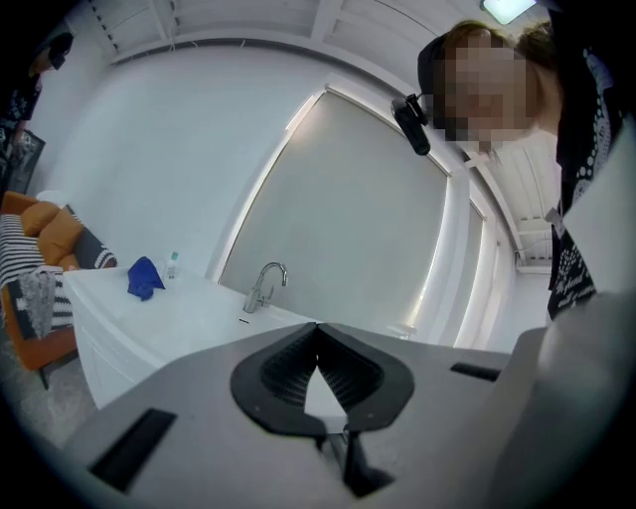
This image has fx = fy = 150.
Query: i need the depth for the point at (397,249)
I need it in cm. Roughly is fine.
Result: Roughly 110cm.
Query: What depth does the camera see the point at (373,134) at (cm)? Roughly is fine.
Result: I'd estimate 106cm.
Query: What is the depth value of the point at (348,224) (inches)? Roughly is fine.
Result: Estimated at 39in.
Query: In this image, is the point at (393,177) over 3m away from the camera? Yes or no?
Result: No
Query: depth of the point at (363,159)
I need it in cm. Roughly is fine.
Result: The depth is 103cm.
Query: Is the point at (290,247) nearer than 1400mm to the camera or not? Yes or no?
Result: Yes
